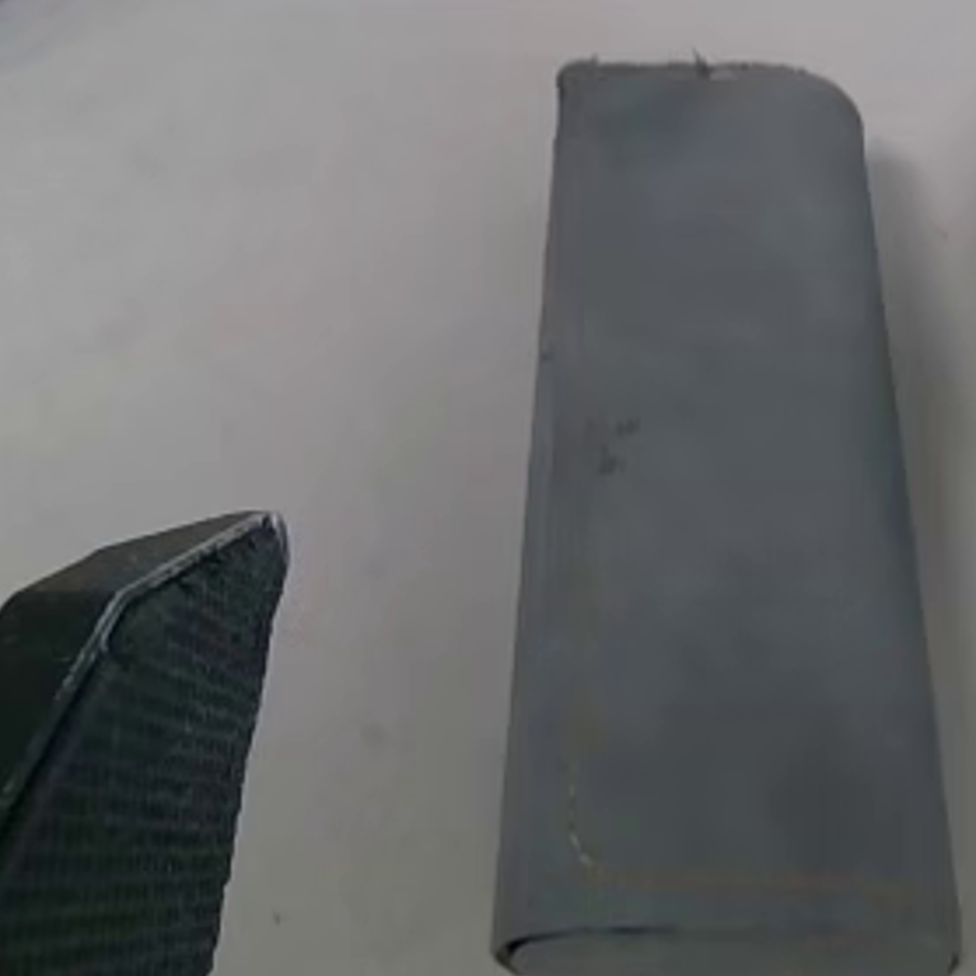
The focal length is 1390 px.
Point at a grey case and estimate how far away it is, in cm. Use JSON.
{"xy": [722, 809], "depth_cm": 18.3}
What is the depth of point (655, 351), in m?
0.23
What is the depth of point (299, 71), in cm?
30.6
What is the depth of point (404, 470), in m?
0.25
